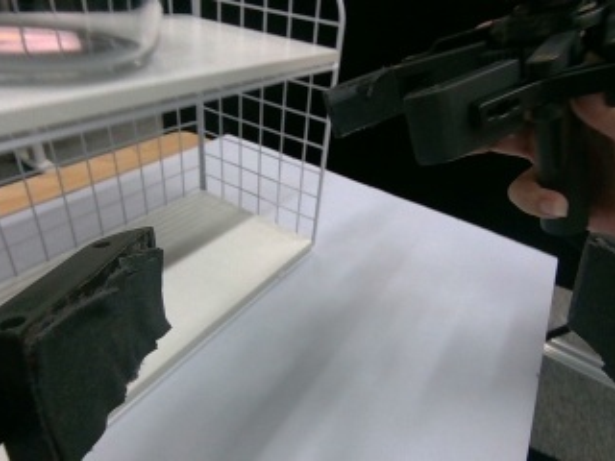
### Depth to the surface at column 204, row 308, please. [m] Number only.
0.337

### Depth to the surface at column 446, row 371, please. [m] Number only.
0.325

### Depth to the surface at column 608, row 145, please. [m] Number only.
0.199

### Depth to the surface at column 37, row 266, please. [m] Number only.
0.353

### Depth to the surface at column 608, row 191, please. [m] Number only.
0.210

### Depth to the surface at column 552, row 385, please. [m] Number only.
1.129

### I'm wondering how far the surface at column 608, row 191 is from the surface at column 608, row 145. [m] Number only.
0.026

